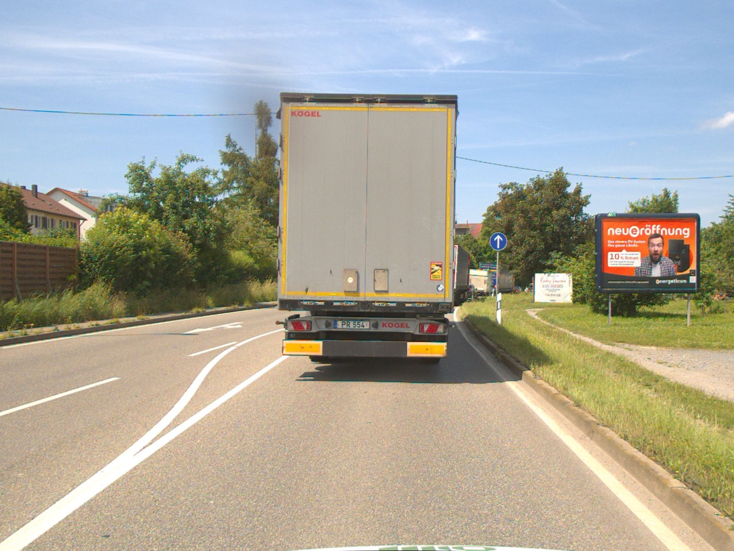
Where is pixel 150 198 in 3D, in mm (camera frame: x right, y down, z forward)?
(-9291, -3160, 32204)

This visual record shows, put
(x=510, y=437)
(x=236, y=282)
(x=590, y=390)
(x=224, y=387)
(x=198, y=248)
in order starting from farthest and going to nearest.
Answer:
(x=236, y=282)
(x=198, y=248)
(x=224, y=387)
(x=590, y=390)
(x=510, y=437)

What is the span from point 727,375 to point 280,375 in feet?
29.9

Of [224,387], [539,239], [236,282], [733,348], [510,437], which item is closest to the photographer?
[510,437]

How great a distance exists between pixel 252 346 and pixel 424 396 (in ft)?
23.4

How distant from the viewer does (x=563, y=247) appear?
50010 mm

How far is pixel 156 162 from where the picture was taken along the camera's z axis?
107 ft

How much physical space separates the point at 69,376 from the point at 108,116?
3768 cm

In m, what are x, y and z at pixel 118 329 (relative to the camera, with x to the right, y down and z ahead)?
(-6.46, 1.33, 19.55)

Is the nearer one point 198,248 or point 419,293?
point 419,293

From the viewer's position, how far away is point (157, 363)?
12.7m

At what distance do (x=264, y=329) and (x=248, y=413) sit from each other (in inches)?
496

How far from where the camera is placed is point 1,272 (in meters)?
18.7

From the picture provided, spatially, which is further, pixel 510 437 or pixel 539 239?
pixel 539 239

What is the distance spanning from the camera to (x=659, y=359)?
57.9 feet

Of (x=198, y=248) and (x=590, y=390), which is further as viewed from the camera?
(x=198, y=248)

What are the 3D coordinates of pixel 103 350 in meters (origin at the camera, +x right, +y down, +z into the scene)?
(-5.11, 1.39, 14.63)

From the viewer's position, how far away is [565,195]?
5060 centimetres

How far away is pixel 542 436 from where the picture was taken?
7093 mm

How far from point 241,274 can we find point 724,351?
24.5 m

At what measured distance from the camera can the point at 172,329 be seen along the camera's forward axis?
803 inches

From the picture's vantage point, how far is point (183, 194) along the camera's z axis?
1260 inches

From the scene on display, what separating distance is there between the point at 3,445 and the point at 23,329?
10198mm
